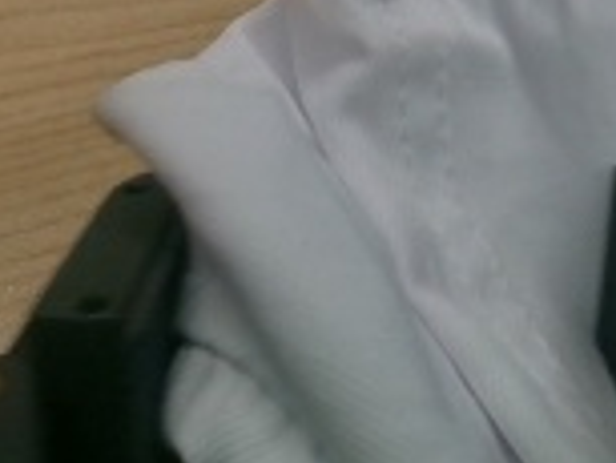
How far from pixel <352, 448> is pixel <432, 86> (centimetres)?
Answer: 4.2
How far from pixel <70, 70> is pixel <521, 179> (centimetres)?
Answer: 6.9
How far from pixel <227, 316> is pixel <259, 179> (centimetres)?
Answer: 1.4
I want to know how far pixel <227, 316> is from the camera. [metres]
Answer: 0.087
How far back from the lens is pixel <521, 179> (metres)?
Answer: 0.101
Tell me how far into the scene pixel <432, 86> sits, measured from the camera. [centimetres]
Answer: 9.9
